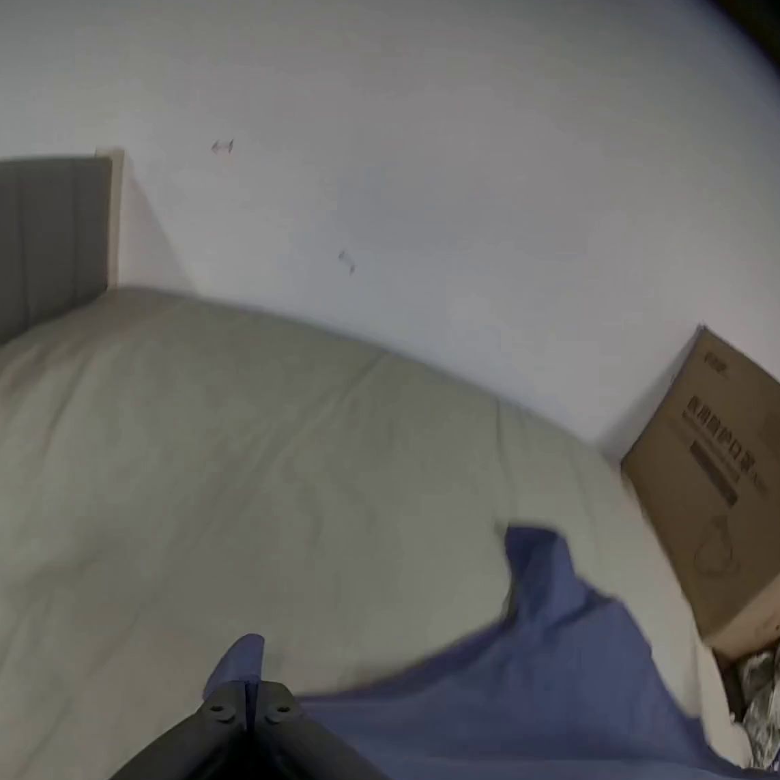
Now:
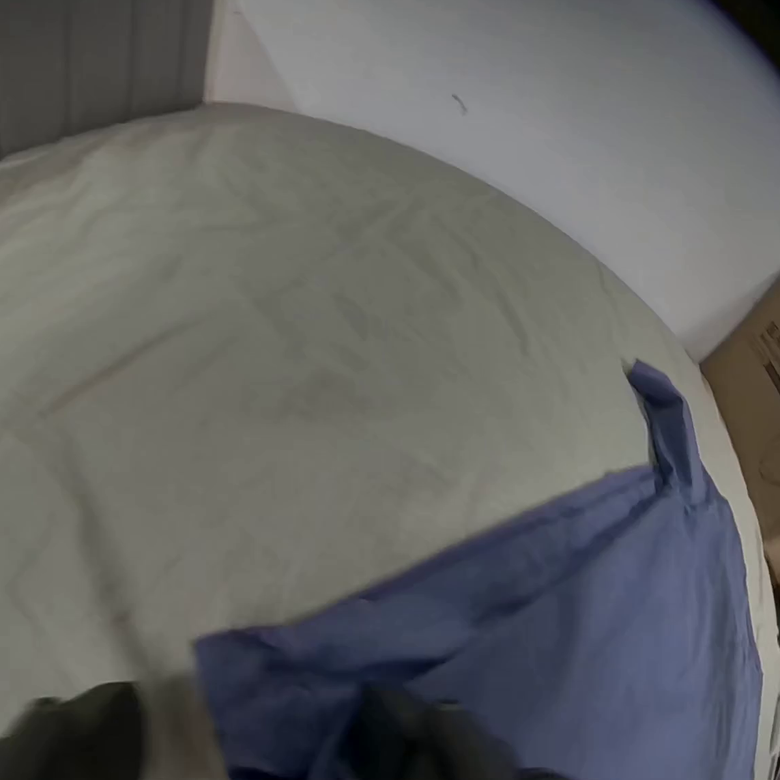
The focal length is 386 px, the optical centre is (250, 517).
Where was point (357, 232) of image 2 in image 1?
[197, 543]
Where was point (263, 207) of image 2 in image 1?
[108, 524]
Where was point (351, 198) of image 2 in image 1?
[207, 472]
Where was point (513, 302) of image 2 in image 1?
[369, 577]
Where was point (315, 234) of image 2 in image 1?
[150, 564]
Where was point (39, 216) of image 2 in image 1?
out of view
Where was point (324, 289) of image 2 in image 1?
[142, 661]
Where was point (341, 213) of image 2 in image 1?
[188, 511]
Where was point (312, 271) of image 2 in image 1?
[135, 635]
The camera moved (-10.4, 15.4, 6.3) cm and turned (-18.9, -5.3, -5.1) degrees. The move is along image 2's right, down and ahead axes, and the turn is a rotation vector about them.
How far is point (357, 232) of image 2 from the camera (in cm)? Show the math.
Match in image 1: (197, 543)
Lens distortion: too large to triangulate
Depth by eye: about 26.5 cm
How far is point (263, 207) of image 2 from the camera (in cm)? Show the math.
Match in image 1: (108, 524)
Lens distortion: too large to triangulate
Depth by eye: about 26.3 cm
